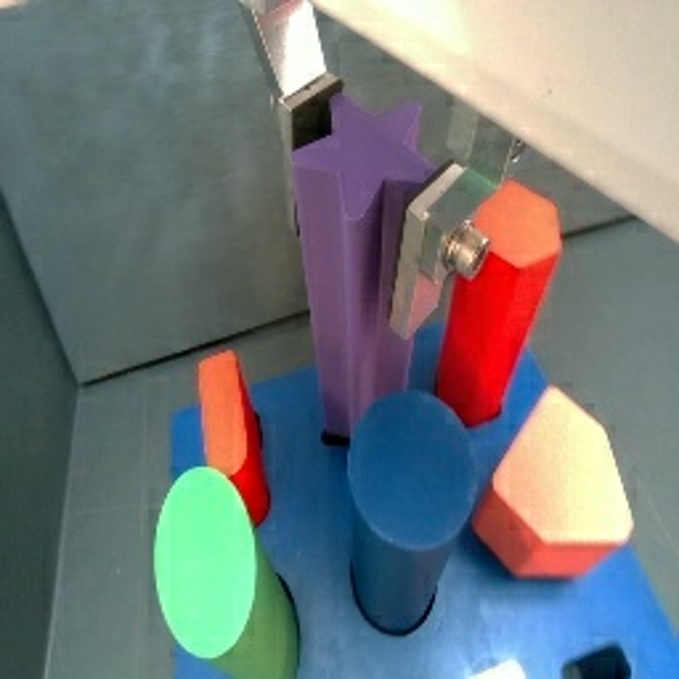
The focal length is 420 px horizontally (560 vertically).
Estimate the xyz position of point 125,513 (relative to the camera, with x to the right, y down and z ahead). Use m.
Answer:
(-0.142, 0.088, 0.284)

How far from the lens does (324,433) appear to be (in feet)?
0.799

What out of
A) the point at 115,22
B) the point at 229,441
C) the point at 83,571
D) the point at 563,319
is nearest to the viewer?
the point at 229,441

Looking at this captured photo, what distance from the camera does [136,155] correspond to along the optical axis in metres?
0.310

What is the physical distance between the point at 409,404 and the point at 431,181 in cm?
5.4

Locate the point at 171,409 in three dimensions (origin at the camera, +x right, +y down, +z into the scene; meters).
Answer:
(-0.124, 0.039, 0.320)

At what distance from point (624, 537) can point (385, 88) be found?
0.276 m

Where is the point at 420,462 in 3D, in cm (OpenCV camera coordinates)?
(2.8, 2.8, 13.0)

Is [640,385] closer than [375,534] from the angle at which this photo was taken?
No

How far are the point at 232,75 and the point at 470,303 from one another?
22.9cm

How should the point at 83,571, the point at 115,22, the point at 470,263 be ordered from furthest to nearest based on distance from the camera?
1. the point at 115,22
2. the point at 83,571
3. the point at 470,263

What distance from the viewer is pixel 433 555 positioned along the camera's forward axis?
4.81 inches

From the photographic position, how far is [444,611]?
20.1cm

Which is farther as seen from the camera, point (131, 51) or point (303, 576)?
point (131, 51)

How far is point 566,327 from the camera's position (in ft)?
1.088

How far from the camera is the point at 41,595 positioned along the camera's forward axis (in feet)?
0.838

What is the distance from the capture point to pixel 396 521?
4.81 inches

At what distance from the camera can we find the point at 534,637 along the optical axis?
19.3cm

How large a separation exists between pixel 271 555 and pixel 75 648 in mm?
137

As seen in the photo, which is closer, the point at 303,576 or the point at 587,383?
the point at 303,576

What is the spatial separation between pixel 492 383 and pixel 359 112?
0.132m

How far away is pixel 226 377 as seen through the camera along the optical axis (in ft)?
0.683
